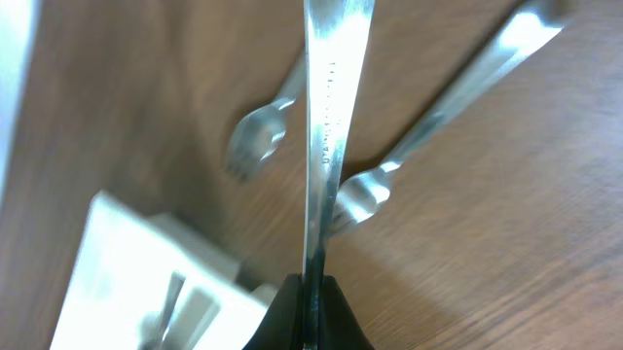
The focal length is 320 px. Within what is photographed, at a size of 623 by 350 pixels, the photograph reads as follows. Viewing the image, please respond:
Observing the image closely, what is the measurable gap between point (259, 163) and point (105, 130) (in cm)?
13.7

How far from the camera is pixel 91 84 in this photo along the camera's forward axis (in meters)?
0.24

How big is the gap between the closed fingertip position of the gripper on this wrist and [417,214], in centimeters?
13.2

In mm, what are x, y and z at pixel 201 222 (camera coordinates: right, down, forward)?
(-88, 40, 260)

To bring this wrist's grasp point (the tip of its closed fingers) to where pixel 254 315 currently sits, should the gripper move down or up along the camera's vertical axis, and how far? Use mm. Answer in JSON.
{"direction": "down", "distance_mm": 59}

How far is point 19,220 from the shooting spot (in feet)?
1.10

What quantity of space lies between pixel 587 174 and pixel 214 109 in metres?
0.23

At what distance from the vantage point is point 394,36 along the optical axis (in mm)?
173

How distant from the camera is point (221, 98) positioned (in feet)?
0.71

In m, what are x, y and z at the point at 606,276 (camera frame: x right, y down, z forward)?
(0.176, 0.061, 0.185)

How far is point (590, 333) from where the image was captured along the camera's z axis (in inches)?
7.88

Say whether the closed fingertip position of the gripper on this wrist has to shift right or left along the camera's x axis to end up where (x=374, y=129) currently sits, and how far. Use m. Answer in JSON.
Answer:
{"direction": "right", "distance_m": 0.041}

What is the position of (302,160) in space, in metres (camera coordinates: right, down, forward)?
(-0.004, -0.009, 0.217)

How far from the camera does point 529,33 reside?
0.15 meters

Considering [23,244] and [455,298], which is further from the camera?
[23,244]

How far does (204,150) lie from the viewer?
23.5 centimetres

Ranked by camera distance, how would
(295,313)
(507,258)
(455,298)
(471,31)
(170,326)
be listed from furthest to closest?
(170,326) → (455,298) → (507,258) → (471,31) → (295,313)

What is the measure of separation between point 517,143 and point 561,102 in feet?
0.09

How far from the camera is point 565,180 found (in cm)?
17.4

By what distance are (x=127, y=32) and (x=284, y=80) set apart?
4.77 inches

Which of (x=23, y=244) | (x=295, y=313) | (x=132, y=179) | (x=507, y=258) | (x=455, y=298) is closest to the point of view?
(x=295, y=313)

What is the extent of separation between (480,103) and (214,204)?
0.20 meters

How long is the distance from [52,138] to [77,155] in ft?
0.09

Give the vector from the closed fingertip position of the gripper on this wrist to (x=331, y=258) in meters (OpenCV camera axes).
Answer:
(0.017, 0.028, 0.142)

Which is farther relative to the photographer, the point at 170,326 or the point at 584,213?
the point at 170,326

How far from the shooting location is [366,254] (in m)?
0.23
